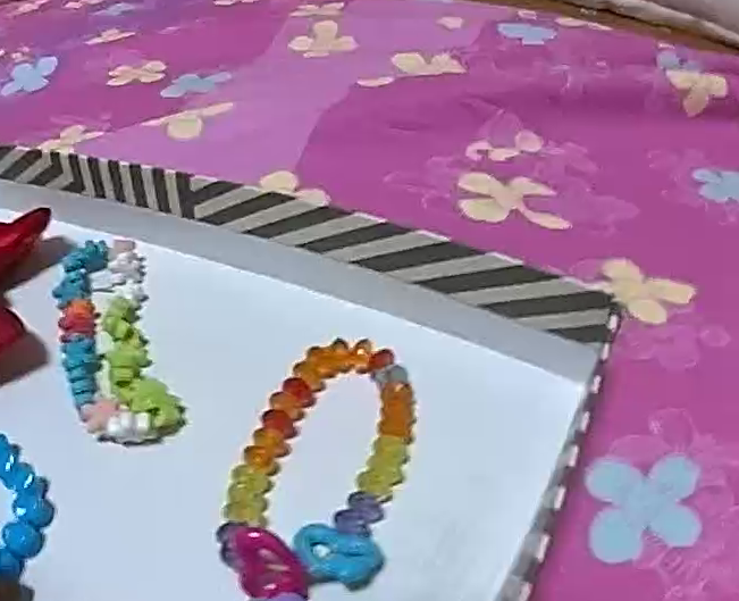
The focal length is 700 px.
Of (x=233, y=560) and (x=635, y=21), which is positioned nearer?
(x=233, y=560)

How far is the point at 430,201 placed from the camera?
28.2cm

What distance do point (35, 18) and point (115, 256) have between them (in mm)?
465

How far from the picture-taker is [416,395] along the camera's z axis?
0.199 m

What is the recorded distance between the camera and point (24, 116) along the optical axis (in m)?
0.379

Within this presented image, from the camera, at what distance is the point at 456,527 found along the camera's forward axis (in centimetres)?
16.7

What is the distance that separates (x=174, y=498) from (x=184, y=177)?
111mm

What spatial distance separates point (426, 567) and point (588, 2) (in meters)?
0.634

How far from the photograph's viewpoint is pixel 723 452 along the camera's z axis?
18.7 centimetres

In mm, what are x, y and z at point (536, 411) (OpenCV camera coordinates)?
(48, 31, 194)

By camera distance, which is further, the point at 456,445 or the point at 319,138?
the point at 319,138

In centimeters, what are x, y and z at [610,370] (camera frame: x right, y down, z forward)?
(7.7, 2.0, 21.2)

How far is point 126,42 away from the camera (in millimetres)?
460

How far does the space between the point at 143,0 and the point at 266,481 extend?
524mm

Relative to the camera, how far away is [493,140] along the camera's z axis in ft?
1.048

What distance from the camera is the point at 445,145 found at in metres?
0.314

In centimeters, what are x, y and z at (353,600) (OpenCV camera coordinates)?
(-0.3, 7.0, 15.2)

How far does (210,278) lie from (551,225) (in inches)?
5.25

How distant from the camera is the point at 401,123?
0.316 metres

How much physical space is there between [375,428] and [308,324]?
0.047 m

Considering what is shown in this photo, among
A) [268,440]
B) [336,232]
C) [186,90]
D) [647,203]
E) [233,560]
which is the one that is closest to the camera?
[233,560]

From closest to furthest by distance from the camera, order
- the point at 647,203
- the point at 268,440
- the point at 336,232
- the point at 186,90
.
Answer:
the point at 268,440 → the point at 336,232 → the point at 647,203 → the point at 186,90

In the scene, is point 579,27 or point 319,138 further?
point 579,27
